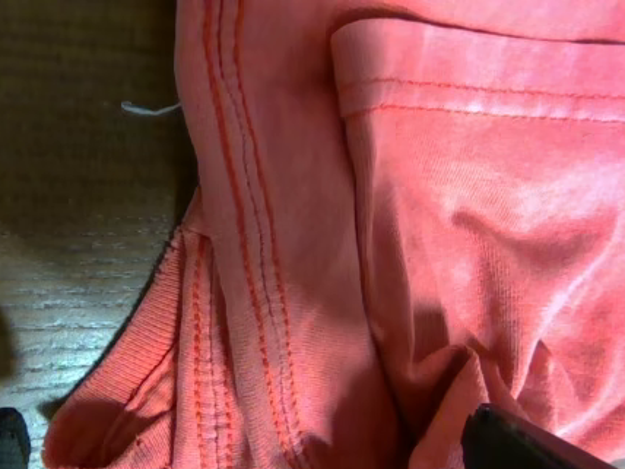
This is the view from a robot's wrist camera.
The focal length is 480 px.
the wrinkled red cloth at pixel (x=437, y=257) left-right relation to gripper	right
the wrinkled red cloth distance along gripper axis	38 millimetres
